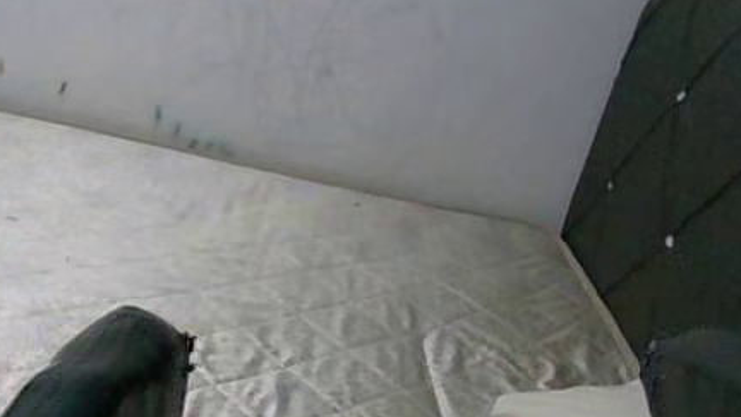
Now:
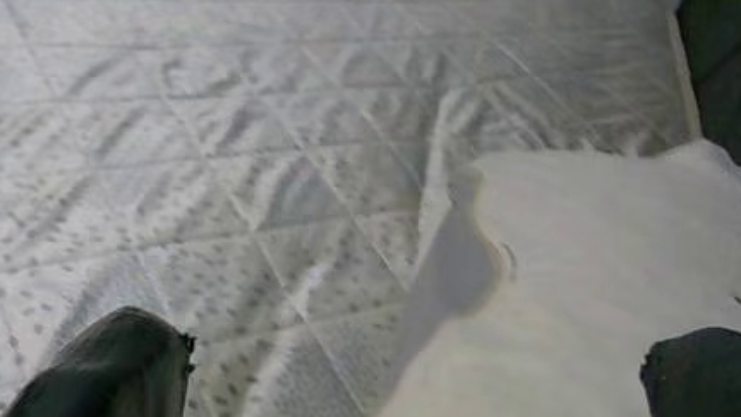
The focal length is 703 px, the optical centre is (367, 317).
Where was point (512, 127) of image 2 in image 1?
[486, 359]
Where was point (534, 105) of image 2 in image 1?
[495, 336]
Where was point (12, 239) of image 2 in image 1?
out of view
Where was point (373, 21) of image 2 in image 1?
[346, 283]
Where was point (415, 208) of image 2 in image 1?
out of view
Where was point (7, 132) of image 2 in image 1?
out of view
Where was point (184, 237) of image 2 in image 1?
out of view
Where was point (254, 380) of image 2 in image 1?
out of view
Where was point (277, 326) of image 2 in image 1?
out of view
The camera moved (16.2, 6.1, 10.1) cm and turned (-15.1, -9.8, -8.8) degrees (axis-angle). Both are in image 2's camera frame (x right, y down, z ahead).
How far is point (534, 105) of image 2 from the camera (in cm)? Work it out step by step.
In image 1: (495, 336)
Lens distortion: small
Corrected for the turn = (495, 336) rotated by (15.1, 9.8, 8.8) degrees = (640, 175)
Parallax in x = 640 - 534 = 106 px
Pixels from centre = 640 - 367 = 273 px
Depth = (focal length * move right - pixels from centre * move ahead) / parallax = (703 * 16.2 - 273 * 10.1) / 106 = (11388.6 - 2757.3) / 106 = 8631.3 / 106 = 81.4 cm
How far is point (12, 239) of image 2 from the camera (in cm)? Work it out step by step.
In image 1: out of view, so can't triangulate
Depth ≈ 49.4 cm
